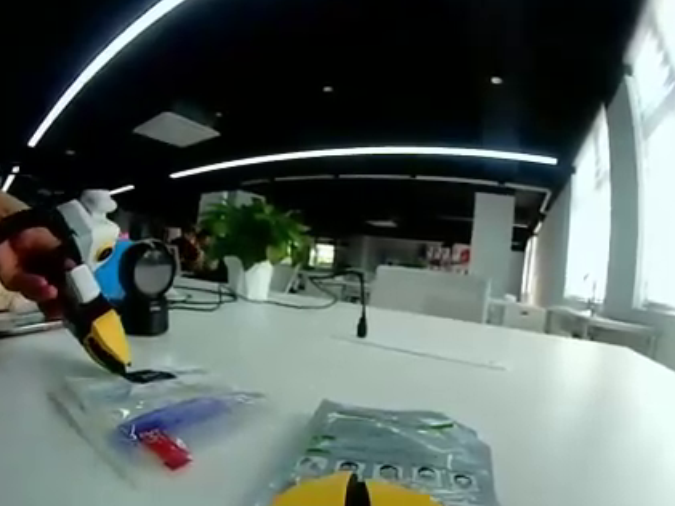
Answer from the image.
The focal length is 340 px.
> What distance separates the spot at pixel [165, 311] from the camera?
0.463 m
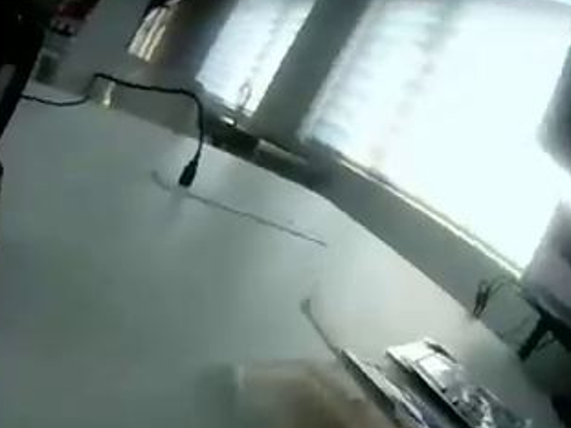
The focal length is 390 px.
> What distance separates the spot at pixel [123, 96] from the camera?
1.029 m
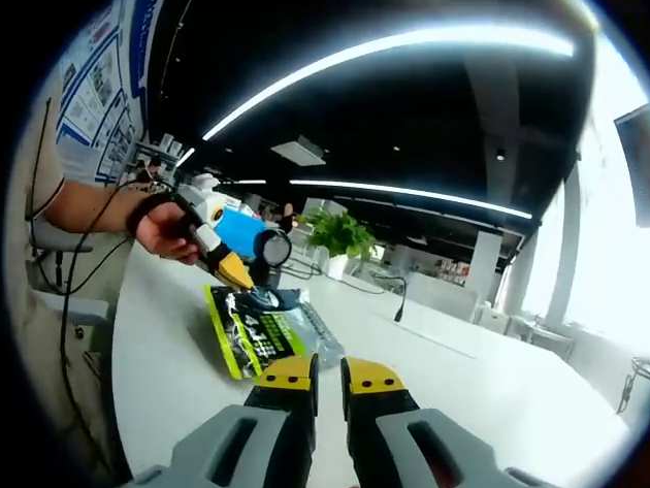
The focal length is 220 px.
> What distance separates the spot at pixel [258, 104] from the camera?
2.800 m
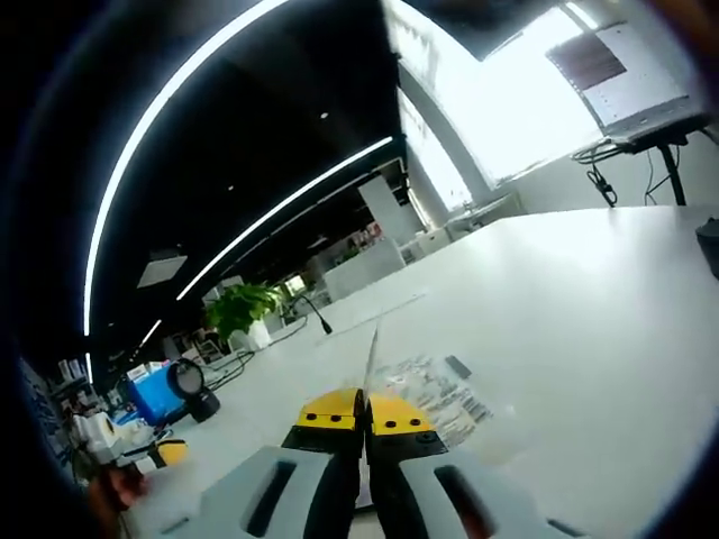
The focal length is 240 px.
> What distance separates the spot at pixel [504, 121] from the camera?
1.071 m
